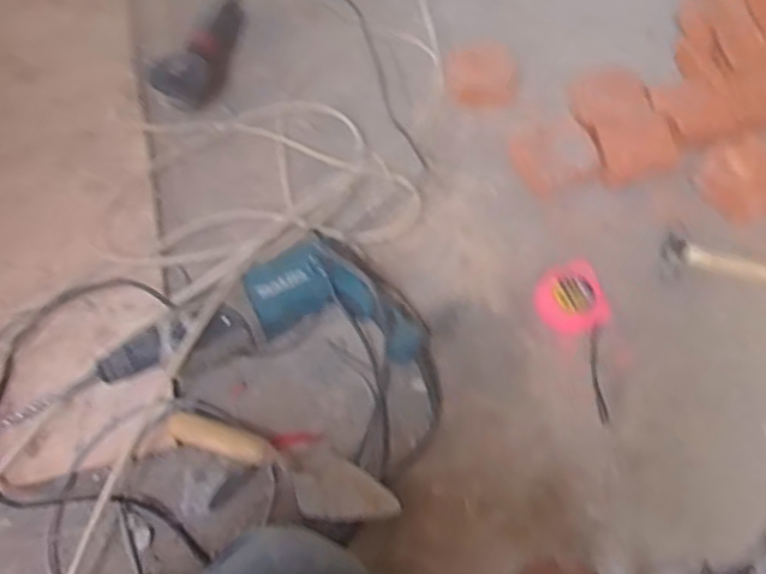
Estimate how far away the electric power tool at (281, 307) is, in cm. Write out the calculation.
Edge pixels: (96, 363), (425, 342)
Physical size parallel to the image plane ≈ 41.8 cm
Size in the image = √((425 − 96)² + (363 − 342)²) = 330 px
Focal length ≈ 680 px
Depth = focal length × physical size ÷ size in the image = 680 × 41.8 ÷ 330 = 86.1 cm
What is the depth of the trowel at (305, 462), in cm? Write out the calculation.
Edge pixels: (180, 412), (370, 520)
Physical size parallel to the image plane ≈ 25.0 cm
Size in the image = √((370 − 180)² + (520 − 412)²) = 219 px
Depth = focal length × physical size ÷ size in the image = 680 × 25.0 ÷ 219 = 77.6 cm
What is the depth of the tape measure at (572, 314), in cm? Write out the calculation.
Edge pixels: (538, 281), (608, 422)
Physical size parallel to the image plane ≈ 19.8 cm
Size in the image = √((608 − 538)² + (422 − 281)²) = 157 px
Depth = focal length × physical size ÷ size in the image = 680 × 19.8 ÷ 157 = 85.8 cm
